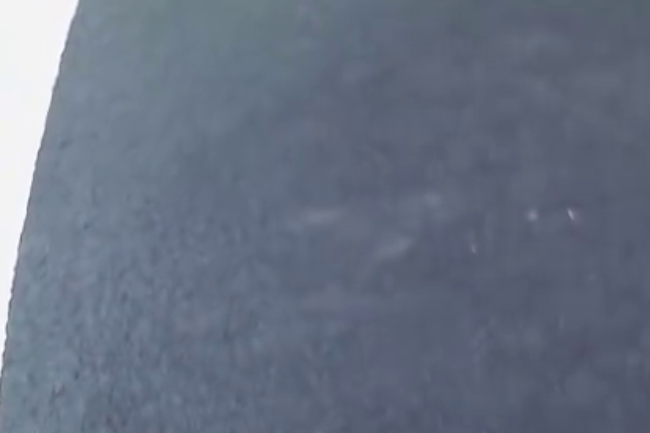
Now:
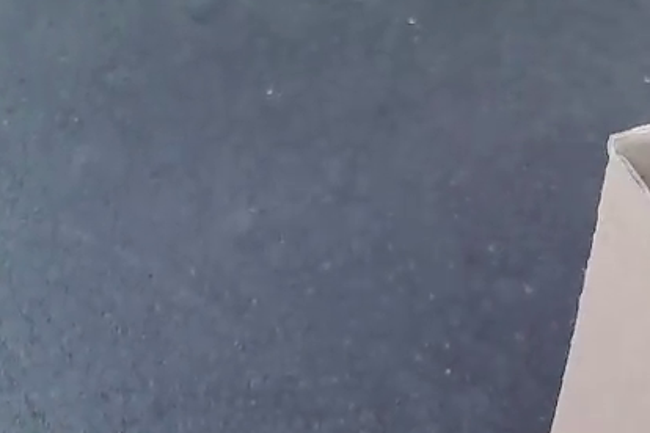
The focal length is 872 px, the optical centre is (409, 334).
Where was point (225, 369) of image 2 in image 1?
[648, 182]
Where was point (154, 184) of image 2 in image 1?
[593, 67]
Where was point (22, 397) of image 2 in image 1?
[490, 178]
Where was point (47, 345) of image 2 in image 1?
[512, 149]
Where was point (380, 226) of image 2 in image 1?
out of view
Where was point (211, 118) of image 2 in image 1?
[631, 36]
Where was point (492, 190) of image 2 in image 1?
out of view
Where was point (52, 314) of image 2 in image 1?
[516, 132]
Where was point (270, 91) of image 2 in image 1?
out of view
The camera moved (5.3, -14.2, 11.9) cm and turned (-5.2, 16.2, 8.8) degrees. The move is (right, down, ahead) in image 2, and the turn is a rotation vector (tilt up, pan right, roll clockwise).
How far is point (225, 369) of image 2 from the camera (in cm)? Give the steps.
In image 1: (648, 182)
Lens distortion: too large to triangulate
Depth: about 32.3 cm
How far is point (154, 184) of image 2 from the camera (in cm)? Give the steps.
In image 1: (593, 67)
Lens distortion: too large to triangulate
Depth: about 35.7 cm
